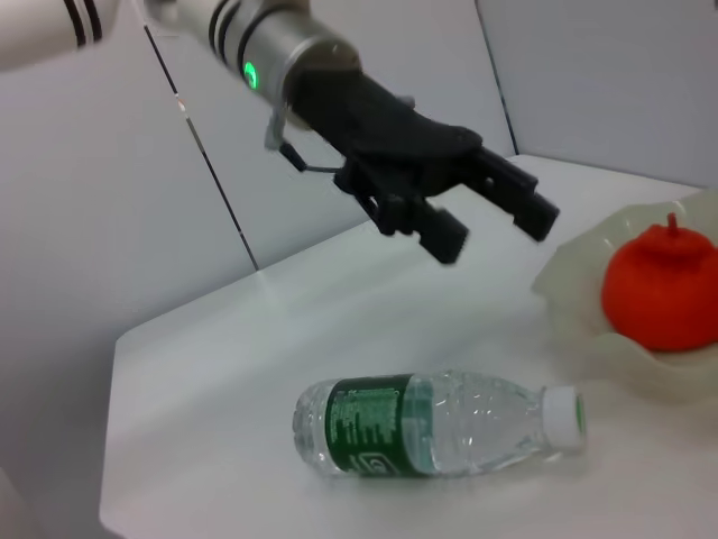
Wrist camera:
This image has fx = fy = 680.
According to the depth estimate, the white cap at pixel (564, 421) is 15.0 in from the camera.
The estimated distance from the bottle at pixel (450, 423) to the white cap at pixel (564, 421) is 2.5 in.
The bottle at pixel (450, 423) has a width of 2.3 in.
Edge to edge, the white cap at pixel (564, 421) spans 0.9 in.
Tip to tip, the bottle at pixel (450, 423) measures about 7.2 in.
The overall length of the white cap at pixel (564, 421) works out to 1.4 in.
